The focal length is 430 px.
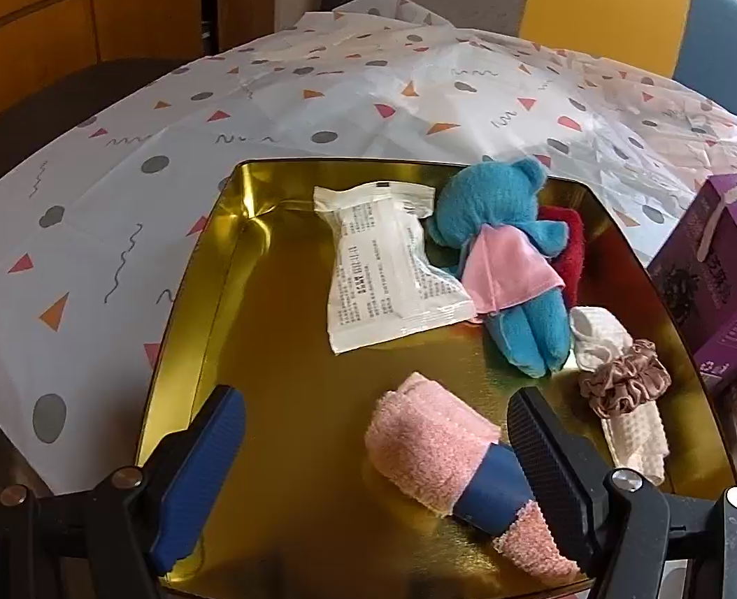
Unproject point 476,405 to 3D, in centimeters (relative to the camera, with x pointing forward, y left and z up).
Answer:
(22.8, -5.9, -5.9)

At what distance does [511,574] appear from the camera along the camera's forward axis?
0.165 metres

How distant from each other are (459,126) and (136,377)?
1.269 feet

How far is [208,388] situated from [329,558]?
113 mm

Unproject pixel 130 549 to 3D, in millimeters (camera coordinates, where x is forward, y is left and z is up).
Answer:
(55, 40, -42)

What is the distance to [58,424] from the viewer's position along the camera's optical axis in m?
0.197

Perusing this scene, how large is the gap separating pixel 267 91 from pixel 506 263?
39.1cm

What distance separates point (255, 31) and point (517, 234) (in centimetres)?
137.9

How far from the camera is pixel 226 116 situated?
0.445 meters

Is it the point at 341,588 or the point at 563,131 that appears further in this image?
the point at 563,131

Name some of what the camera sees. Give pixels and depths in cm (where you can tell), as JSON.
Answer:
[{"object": "tray", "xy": [266, 345], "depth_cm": 24.8}, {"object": "blue plush bear", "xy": [508, 262], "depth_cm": 25.0}, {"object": "blue band", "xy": [493, 490]}]

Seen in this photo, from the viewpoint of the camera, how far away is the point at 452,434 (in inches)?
6.92

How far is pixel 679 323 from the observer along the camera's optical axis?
228mm

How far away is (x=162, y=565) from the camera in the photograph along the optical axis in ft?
0.196

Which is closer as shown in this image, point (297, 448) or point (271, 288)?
point (297, 448)

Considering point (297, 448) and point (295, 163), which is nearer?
point (297, 448)

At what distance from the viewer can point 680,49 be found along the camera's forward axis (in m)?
0.657

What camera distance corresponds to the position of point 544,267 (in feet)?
0.806
